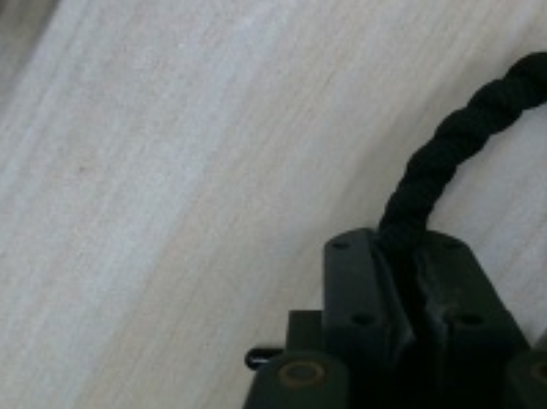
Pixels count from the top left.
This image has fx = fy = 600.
Input: Work out how far the spot at pixel x=174, y=339 is from the camera's viewpoint. Roughly is fine. Answer in a sentence.
Output: The camera is 0.12 meters from the spot at pixel x=174, y=339.
Input: Tell me the distance from the viewpoint to the spot at pixel x=257, y=347. Roughly is fine. Tell me briefly.
Output: Depth: 0.12 meters.
Input: In the actual world, the spot at pixel x=185, y=229 is how far from the spot at pixel x=127, y=218? Roughly is fine. Tell me briefly.
Output: approx 0.01 meters
Input: Compute the depth of the spot at pixel x=160, y=330 in camera coordinates. Roughly is fine. Answer in a sentence.
Output: It's about 0.12 meters away.
Input: distance from the spot at pixel x=78, y=45 to the spot at pixel x=160, y=330? Roughly is fine. Tell me briefly.
Output: Just about 0.05 meters.
